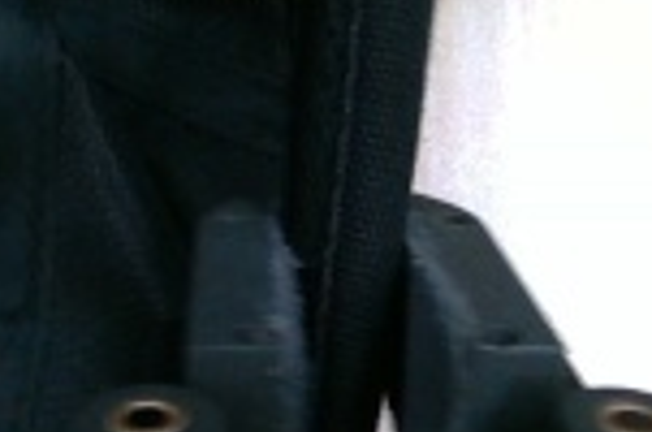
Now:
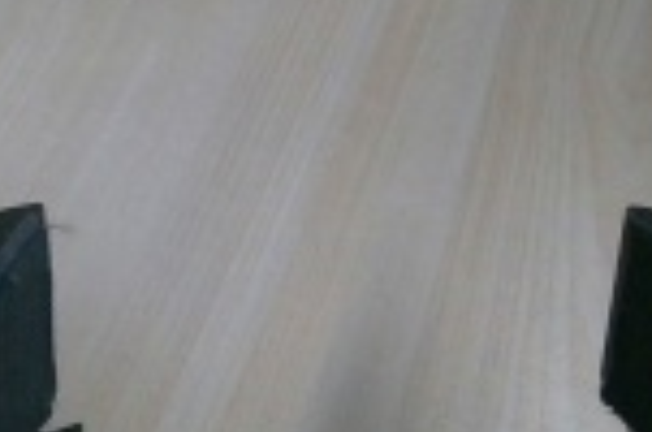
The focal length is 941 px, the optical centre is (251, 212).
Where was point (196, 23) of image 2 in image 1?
out of view
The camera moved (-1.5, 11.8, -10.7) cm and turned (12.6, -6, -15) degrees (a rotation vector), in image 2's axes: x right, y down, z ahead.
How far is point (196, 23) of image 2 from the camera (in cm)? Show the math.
Same point in image 1: out of view, so can't triangulate
Estimated depth ≈ 23.8 cm
